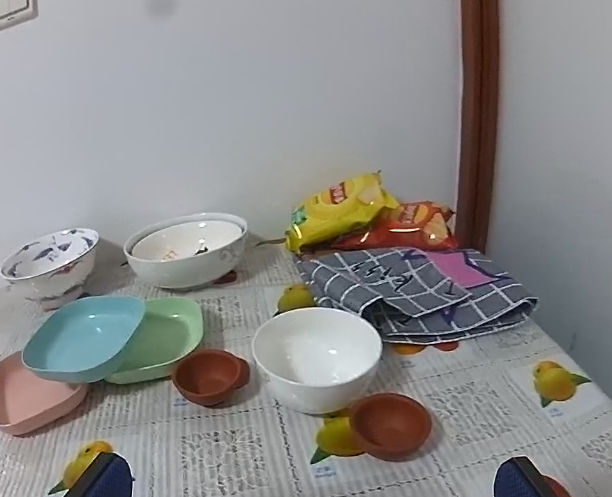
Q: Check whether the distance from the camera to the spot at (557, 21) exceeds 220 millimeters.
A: Yes.
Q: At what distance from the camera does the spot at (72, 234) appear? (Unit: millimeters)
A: The spot at (72, 234) sits about 690 millimeters away.
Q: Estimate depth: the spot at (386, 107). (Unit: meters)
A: 0.760 meters from the camera.
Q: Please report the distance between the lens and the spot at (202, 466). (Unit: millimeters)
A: Depth: 332 millimeters.
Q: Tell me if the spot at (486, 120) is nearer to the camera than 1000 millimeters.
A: Yes.
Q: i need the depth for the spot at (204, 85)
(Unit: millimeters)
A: Its depth is about 682 millimeters.
